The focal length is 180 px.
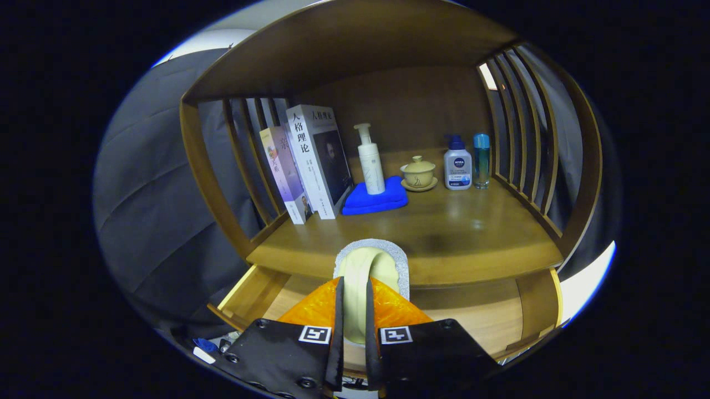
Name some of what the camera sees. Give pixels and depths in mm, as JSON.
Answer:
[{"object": "lidded tea bowl", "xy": [419, 173], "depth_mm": 369}, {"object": "open drawer", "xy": [252, 293], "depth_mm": 267}, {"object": "folded blue cloth", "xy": [377, 199], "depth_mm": 361}, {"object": "slim blue bottle", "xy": [481, 160], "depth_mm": 320}, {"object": "white pump bottle", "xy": [371, 160], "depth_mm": 377}]

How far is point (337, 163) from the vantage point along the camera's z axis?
1.338 ft

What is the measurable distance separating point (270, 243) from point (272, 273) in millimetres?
75

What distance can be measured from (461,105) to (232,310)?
70.6 centimetres

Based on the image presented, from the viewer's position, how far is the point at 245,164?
0.31 metres

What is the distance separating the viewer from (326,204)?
359 millimetres

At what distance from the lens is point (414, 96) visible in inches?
14.07

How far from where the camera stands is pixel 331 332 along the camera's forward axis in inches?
2.51

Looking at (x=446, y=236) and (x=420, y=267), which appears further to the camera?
(x=446, y=236)

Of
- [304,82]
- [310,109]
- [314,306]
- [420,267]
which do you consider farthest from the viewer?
[304,82]

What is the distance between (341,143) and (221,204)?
1.145 ft

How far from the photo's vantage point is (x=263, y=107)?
339mm

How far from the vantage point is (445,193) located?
0.37 m

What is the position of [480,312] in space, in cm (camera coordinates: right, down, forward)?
(20.0, 20.0, 19.8)

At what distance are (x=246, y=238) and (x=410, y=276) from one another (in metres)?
0.30

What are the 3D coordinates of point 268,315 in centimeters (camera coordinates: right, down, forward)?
(-19.1, 26.0, 27.9)

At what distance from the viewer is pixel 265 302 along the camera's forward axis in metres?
0.29

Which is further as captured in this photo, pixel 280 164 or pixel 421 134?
pixel 421 134
